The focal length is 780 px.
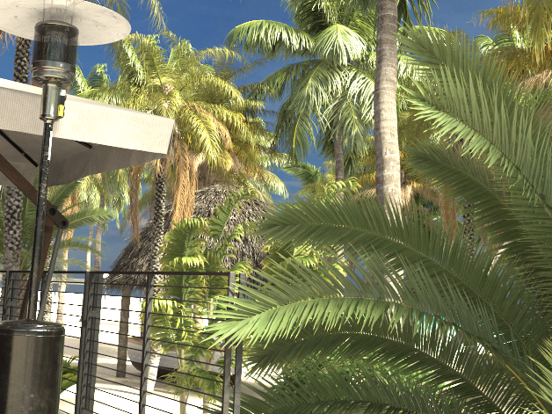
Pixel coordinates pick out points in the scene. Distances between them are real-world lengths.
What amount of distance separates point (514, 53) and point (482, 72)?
14.6 m

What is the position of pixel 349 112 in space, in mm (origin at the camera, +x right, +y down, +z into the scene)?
(2894, -3727, 30908)

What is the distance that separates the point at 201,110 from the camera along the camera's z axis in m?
21.3

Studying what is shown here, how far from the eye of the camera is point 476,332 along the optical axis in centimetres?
410

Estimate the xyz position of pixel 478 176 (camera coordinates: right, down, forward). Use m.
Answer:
(1.43, -0.22, 5.62)

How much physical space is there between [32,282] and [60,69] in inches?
38.6

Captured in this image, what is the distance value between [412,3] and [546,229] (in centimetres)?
1071

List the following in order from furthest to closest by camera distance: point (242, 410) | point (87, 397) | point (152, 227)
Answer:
point (152, 227) → point (87, 397) → point (242, 410)

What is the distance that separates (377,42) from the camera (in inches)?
483

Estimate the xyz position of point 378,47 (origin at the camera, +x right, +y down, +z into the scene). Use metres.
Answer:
(1.60, -2.49, 12.22)

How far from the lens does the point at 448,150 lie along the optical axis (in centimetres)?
585

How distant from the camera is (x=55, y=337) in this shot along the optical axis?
3.39 metres

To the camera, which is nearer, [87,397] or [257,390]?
[257,390]

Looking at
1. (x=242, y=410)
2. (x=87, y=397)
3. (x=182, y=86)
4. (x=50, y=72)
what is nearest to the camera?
(x=50, y=72)

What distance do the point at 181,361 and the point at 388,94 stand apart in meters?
5.66

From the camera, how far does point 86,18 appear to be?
366cm

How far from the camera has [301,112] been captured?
1129 inches

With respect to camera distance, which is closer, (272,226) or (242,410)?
(242,410)

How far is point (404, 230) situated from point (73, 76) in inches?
91.7

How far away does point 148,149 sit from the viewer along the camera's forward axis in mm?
4370

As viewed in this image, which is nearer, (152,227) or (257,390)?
(257,390)

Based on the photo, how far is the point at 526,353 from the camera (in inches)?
183

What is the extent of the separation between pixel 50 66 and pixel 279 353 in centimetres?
297
